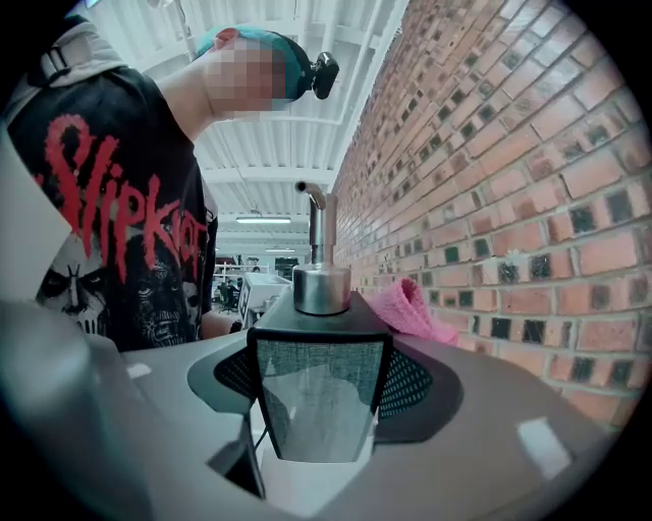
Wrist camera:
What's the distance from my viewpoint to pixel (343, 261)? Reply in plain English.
Relative to the camera, pixel (343, 261) sits at a depth of 1.43 m.
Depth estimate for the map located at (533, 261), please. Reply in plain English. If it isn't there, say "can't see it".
can't see it
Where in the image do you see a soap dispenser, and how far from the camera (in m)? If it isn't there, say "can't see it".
(318, 387), 0.05 m
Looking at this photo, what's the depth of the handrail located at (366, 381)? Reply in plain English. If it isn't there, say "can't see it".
can't see it
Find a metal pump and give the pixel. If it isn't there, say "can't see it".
(318, 239)
